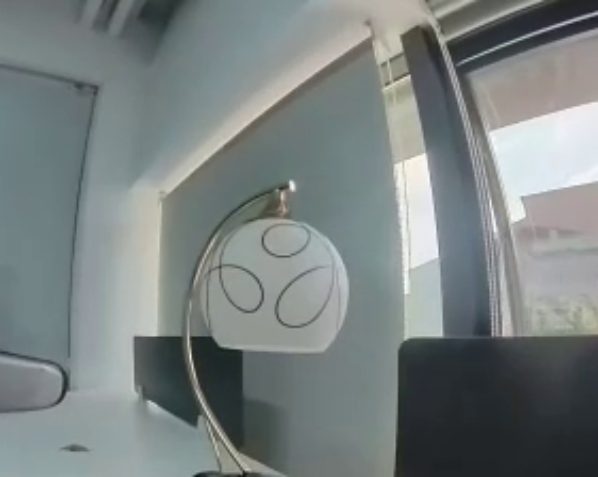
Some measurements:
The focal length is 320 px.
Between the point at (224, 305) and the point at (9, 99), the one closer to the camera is the point at (224, 305).
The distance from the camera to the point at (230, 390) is 0.58 metres.
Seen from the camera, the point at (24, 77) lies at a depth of 1.24 metres.
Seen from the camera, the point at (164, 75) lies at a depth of 1.44 metres.
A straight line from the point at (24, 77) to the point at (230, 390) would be 1.78 metres long.
